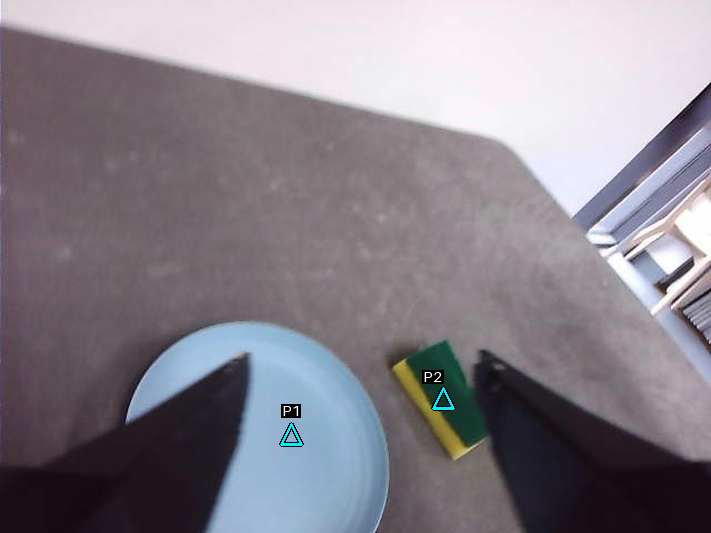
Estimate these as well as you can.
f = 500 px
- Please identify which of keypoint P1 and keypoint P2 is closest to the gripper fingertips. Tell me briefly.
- Checking keypoint P1 against keypoint P2, the one nearer my gripper is keypoint P1.
